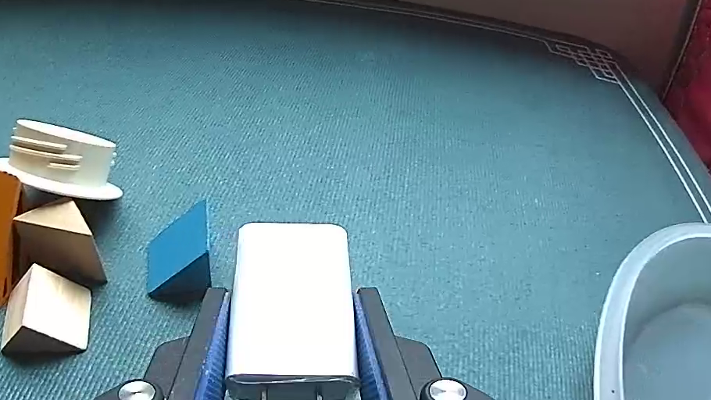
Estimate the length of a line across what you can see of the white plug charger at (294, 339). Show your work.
Real size ≈ 2.8 cm
Edge pixels: (227, 339), (355, 339)
Apparent size = 355 − 227 = 128 px
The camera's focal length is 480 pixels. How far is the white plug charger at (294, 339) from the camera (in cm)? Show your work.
Distance from the camera = focal length × real size ÷ apparent size = 480 × 2.8 ÷ 128 = 10.5 cm
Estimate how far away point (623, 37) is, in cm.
43.1
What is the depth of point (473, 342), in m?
0.18
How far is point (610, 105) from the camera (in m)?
0.34
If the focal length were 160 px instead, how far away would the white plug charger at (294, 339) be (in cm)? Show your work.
Distance from the camera = focal length × real size ÷ apparent size = 160 × 2.8 ÷ 128 = 3.5 cm
